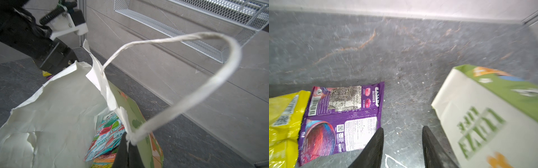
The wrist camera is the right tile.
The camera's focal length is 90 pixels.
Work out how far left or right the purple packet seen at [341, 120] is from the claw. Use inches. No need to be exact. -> 5 to the left
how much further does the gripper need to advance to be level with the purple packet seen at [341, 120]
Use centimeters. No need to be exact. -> 7
